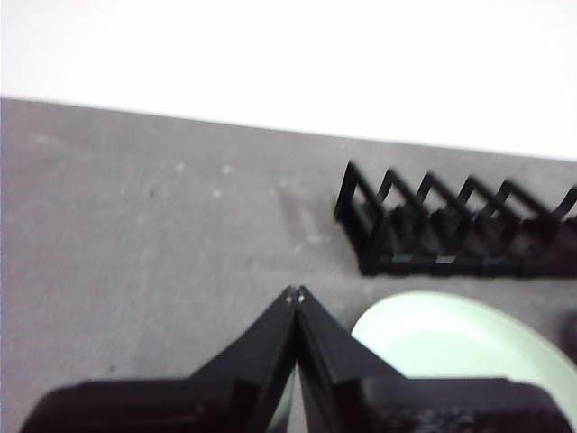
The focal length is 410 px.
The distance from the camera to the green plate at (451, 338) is 14.0 inches.
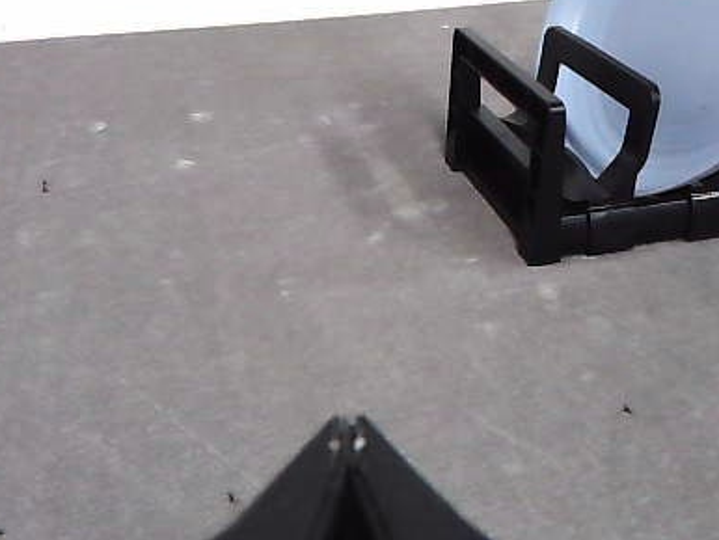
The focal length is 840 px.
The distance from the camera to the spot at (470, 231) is 16.6 inches.
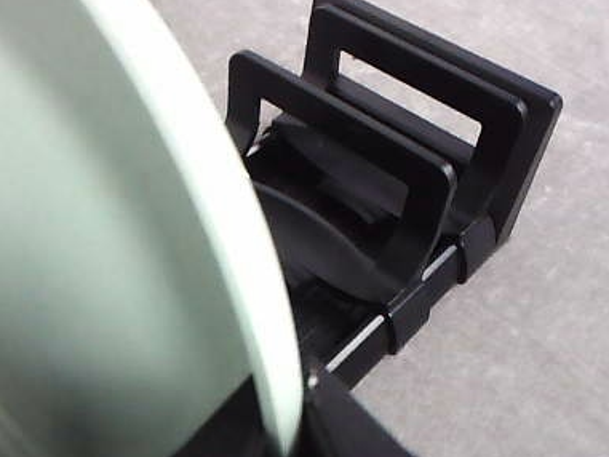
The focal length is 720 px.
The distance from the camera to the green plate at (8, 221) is 6.2 inches.
